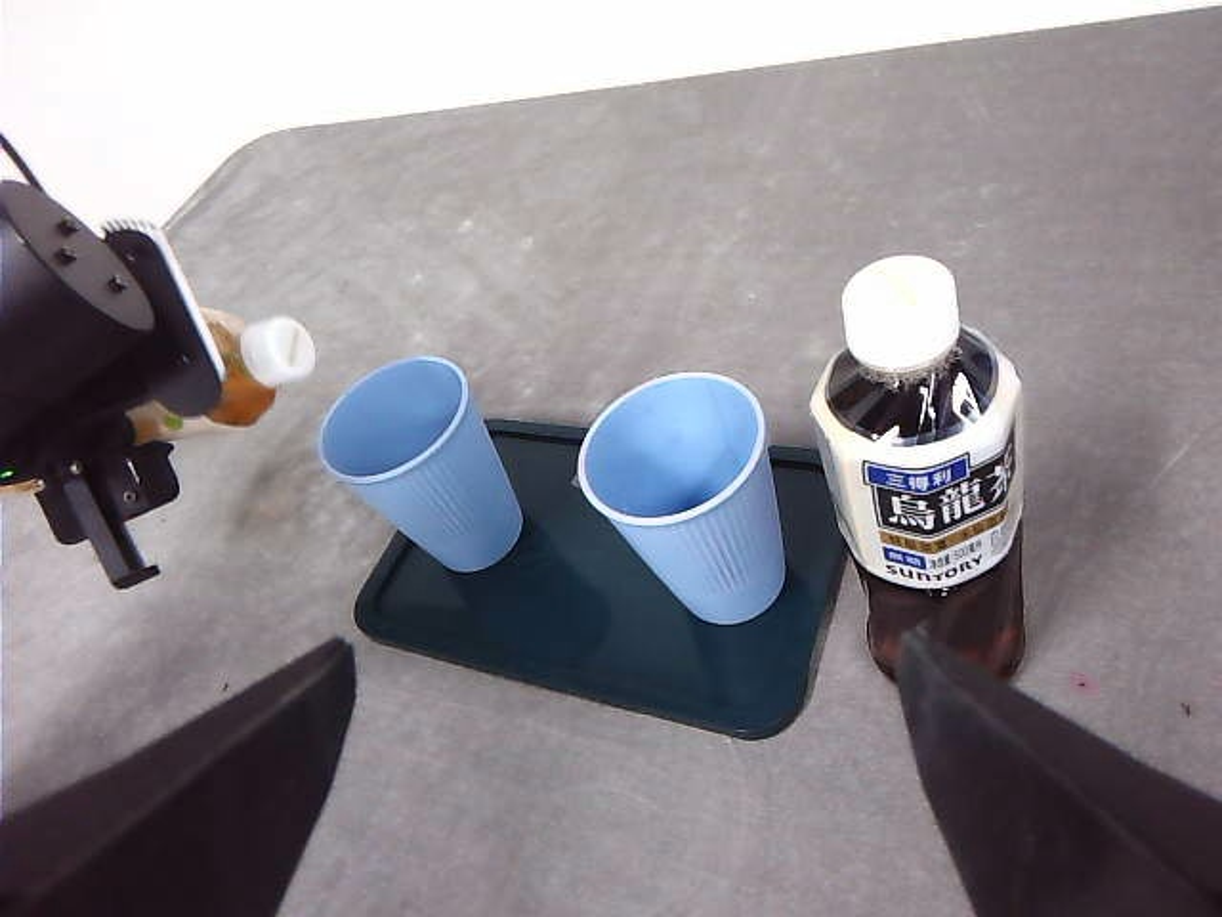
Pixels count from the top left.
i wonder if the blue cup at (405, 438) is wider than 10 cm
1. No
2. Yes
1.
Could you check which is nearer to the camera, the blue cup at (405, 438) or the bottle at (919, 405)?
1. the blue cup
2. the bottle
2.
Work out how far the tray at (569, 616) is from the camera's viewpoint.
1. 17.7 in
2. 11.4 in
1.
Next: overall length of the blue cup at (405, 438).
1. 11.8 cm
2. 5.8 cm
1.
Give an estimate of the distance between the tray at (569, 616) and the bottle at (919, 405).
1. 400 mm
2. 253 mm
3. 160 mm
2.
